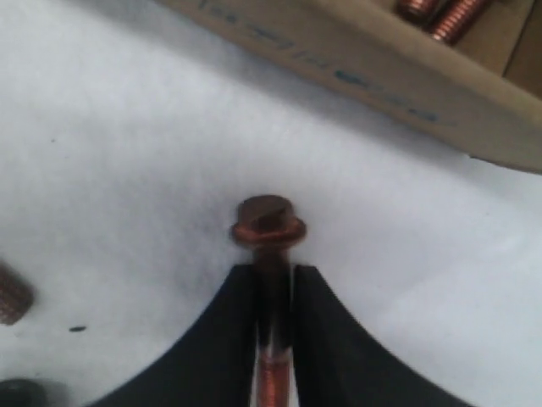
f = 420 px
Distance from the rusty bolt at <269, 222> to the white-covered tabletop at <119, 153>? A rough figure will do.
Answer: approximately 0.04 metres
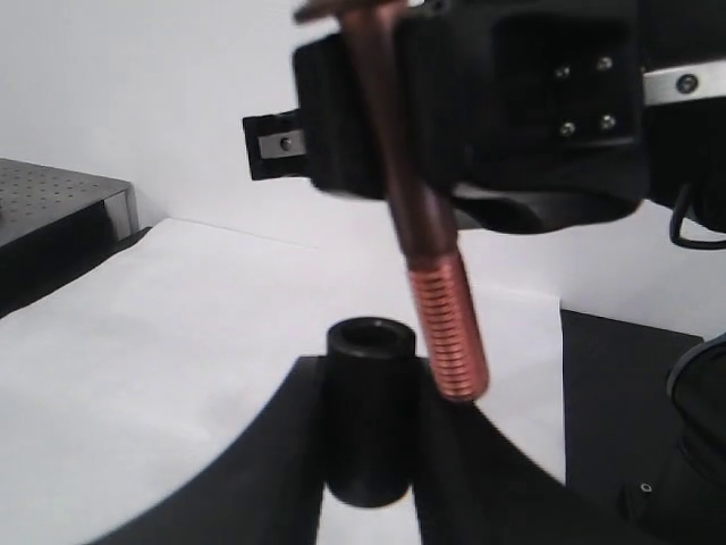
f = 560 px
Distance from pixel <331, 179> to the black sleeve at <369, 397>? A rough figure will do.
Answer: approximately 0.04 metres
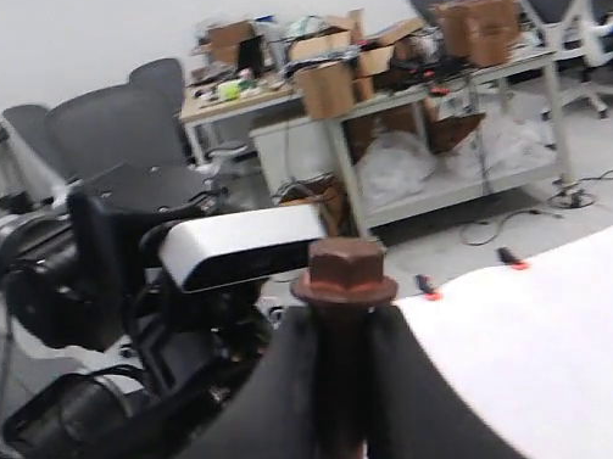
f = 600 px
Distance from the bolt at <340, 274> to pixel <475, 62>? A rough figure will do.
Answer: approximately 2.53 metres
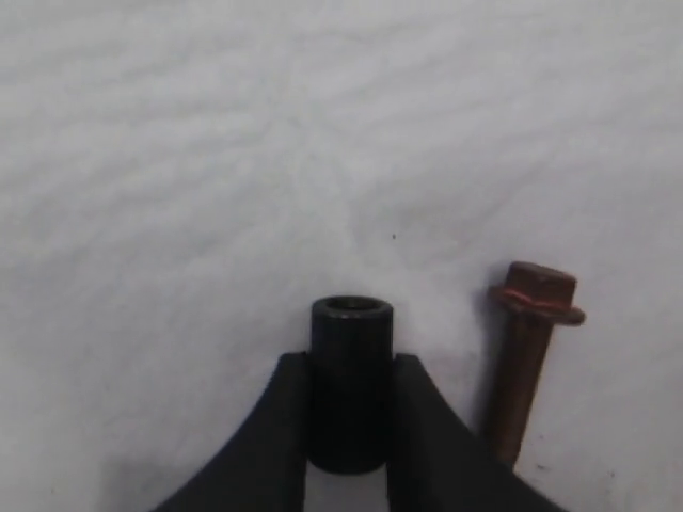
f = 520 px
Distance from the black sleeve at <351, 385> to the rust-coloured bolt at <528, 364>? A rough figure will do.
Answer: approximately 0.04 metres
